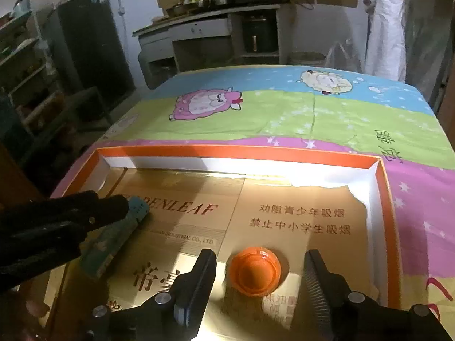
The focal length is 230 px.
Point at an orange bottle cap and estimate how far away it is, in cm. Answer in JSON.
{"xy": [255, 271], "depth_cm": 13.0}
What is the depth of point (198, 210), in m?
0.18
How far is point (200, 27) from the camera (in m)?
1.17
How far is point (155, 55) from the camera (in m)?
1.43
